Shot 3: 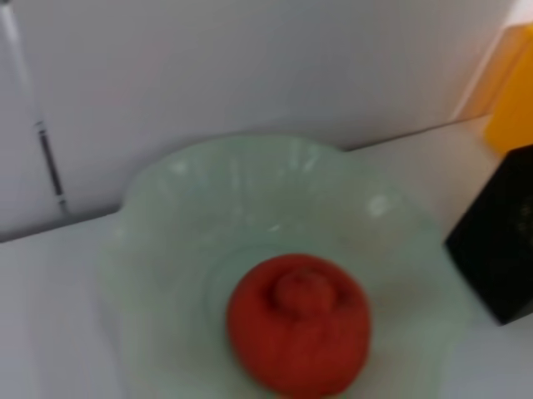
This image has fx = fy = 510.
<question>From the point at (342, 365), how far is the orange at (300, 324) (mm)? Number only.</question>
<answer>31</answer>
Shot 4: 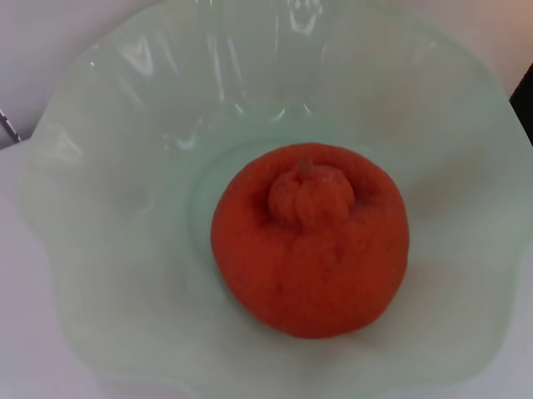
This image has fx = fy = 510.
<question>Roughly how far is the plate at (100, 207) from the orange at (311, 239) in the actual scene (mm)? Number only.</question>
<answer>107</answer>
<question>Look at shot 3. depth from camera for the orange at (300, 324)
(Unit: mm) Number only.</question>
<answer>273</answer>
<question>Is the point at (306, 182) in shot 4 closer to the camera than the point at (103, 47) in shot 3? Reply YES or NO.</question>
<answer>YES</answer>
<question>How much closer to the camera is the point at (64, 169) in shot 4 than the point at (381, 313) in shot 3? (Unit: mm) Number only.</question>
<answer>103</answer>
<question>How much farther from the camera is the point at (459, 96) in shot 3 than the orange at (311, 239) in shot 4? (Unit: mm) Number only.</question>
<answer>276</answer>
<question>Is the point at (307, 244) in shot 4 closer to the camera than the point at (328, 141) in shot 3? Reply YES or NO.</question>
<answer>YES</answer>
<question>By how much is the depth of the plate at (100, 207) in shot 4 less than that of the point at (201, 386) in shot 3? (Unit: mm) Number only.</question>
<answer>48</answer>
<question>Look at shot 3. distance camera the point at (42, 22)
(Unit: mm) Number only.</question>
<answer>253</answer>
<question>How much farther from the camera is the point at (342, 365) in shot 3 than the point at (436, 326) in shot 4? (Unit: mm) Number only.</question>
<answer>67</answer>
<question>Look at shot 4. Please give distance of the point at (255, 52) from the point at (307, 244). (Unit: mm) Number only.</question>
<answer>135</answer>
